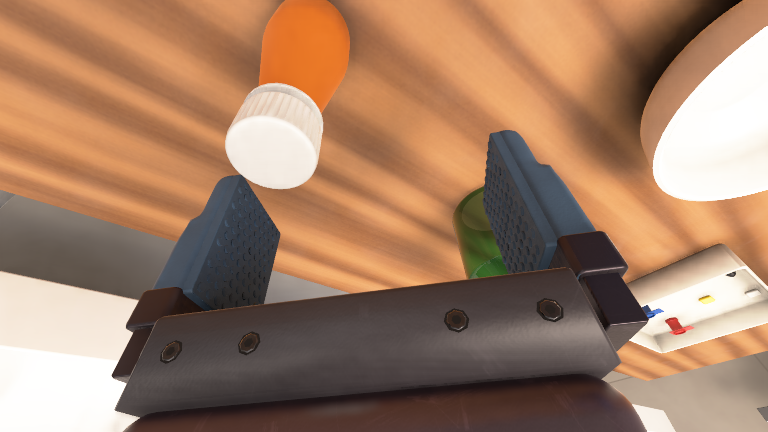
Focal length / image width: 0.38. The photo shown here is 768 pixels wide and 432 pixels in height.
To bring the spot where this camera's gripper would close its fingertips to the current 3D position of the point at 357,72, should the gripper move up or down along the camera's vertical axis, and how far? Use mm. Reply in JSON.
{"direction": "up", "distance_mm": 64}

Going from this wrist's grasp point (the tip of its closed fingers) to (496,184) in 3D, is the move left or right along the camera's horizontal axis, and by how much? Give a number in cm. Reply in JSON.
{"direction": "right", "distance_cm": 4.7}

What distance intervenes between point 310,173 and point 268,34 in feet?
0.22

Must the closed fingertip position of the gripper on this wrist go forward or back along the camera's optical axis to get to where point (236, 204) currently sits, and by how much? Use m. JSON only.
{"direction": "back", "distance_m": 0.018}

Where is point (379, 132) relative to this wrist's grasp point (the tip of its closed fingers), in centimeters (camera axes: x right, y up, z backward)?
(0.3, 4.0, -5.8)

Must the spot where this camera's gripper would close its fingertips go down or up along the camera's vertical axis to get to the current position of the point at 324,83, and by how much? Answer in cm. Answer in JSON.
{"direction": "up", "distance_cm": 3.5}

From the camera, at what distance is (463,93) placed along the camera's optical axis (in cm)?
17.3

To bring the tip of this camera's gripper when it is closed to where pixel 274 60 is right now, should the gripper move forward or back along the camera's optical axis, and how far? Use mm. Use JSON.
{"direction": "back", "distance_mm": 30}

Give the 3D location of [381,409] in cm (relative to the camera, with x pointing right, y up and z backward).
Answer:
(0.0, -3.3, -5.3)

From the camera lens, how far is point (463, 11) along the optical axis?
14.4cm

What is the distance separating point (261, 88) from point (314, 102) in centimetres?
1.5

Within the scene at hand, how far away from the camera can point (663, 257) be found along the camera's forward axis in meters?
0.30

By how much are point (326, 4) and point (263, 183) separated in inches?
3.61

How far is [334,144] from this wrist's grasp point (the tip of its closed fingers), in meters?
0.07

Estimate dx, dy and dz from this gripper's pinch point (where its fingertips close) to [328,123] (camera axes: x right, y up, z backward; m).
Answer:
(-0.027, 0.044, -0.052)

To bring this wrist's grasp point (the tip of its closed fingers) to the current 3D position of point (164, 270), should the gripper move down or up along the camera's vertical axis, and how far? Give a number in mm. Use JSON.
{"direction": "down", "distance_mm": 27}

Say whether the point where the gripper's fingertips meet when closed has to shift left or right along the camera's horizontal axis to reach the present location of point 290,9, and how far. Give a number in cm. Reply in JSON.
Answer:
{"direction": "left", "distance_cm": 3.0}

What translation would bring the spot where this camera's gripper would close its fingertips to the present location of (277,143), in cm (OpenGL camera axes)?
(-2.2, 0.8, 5.1)

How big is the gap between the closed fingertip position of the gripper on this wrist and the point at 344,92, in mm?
70

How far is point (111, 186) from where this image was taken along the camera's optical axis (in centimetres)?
21.0
